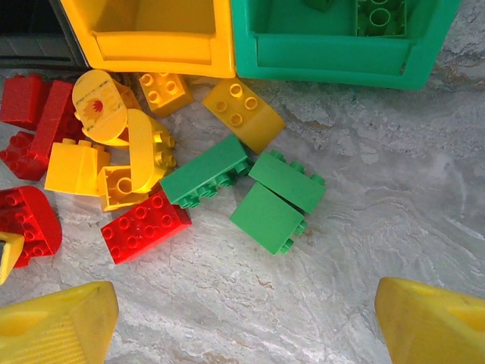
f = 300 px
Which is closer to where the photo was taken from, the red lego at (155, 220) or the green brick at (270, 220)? The green brick.
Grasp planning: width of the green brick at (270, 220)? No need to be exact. 4 centimetres.
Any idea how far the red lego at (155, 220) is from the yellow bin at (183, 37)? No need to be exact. 13 centimetres.
